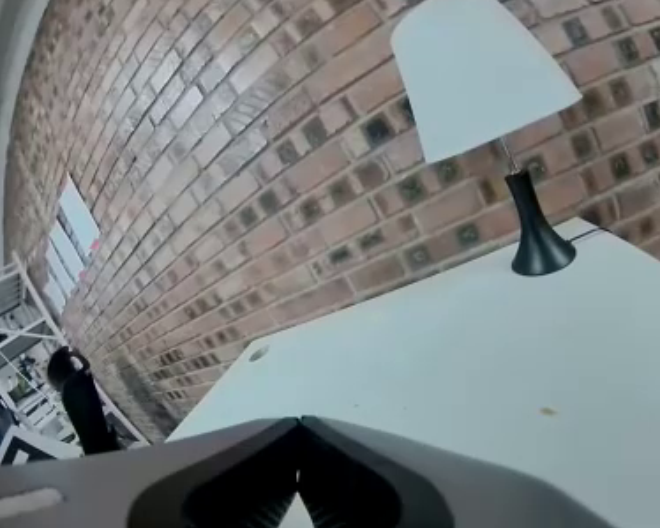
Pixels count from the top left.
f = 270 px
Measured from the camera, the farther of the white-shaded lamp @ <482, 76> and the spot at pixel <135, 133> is the spot at pixel <135, 133>.
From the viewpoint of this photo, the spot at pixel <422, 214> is 48.2 centimetres away.
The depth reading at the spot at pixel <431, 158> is 32.9 centimetres.
